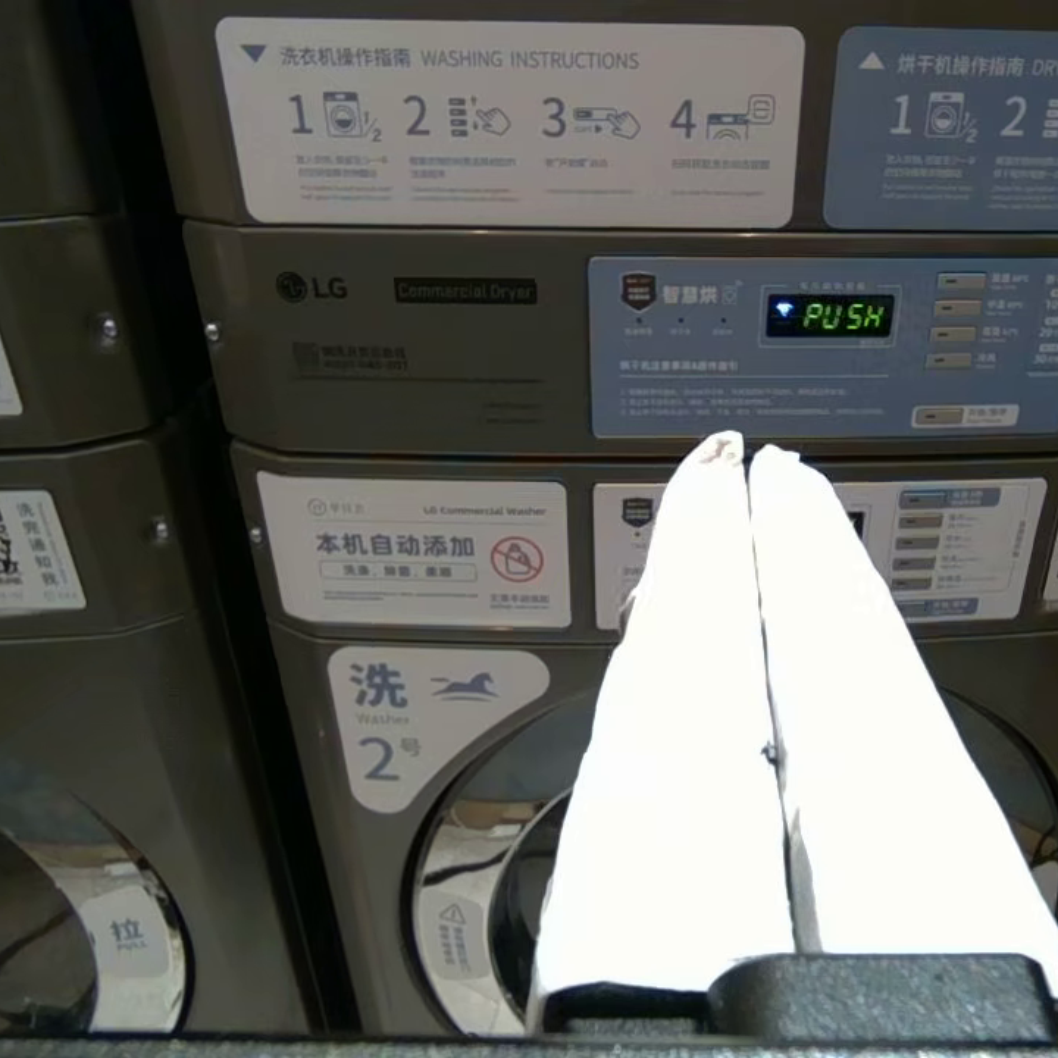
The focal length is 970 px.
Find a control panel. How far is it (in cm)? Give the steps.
Pixel: (842, 346)
Edges: (843, 257), (843, 438)
Apparent span = 438 - 257 = 181 px
Real span ≈ 10.2 cm
Distance from the camera = focal length · real span / apparent span = 970 · 10.2 / 181 = 54.7 cm
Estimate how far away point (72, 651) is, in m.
0.633
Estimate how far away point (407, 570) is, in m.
0.599
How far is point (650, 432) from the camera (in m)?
0.553
